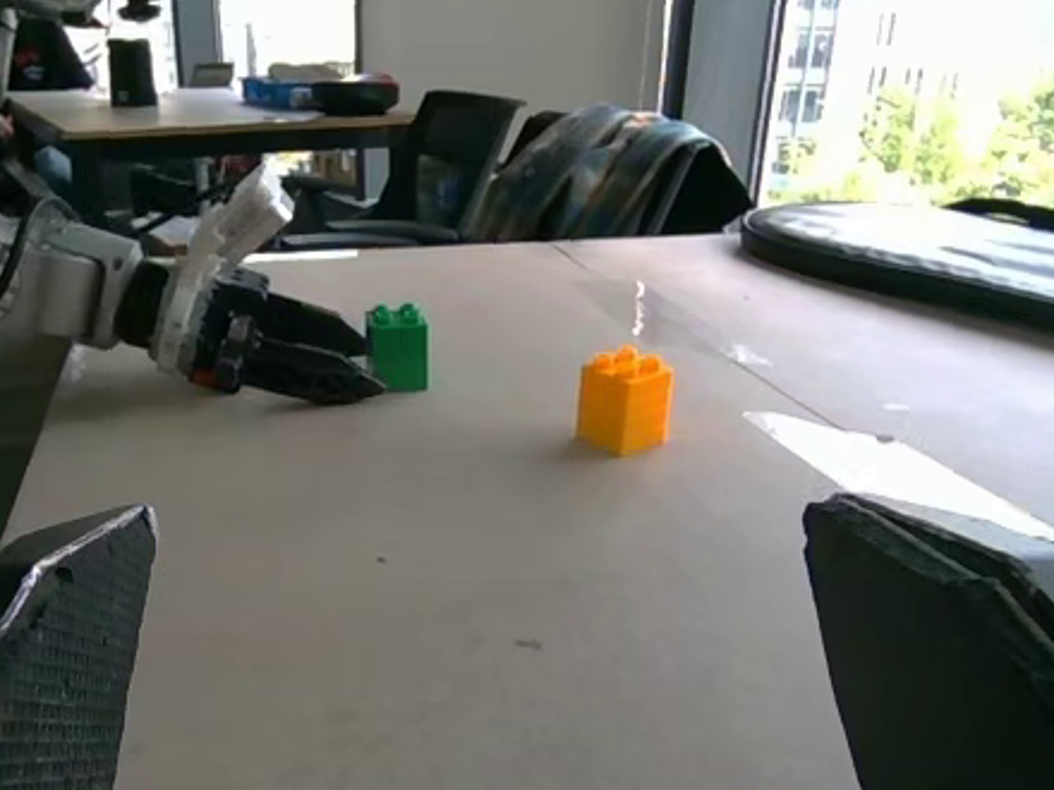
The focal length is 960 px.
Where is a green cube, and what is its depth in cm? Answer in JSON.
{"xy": [398, 331], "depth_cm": 48.4}
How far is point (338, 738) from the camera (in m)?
0.262
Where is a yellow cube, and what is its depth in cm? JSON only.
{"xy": [626, 384], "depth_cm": 41.9}
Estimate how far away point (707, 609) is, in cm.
32.0
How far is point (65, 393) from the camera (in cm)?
49.9
